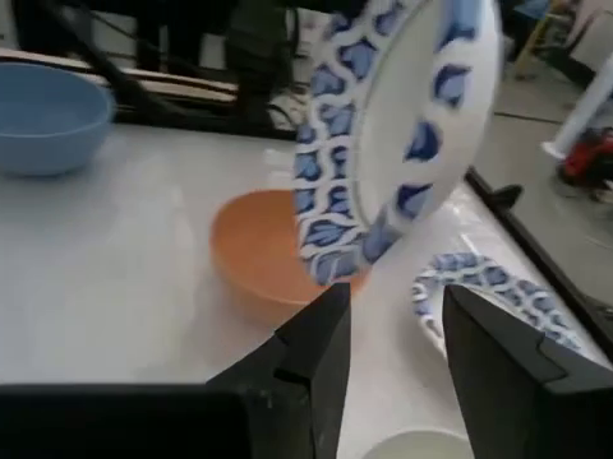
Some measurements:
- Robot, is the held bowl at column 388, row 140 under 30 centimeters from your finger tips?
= Yes.
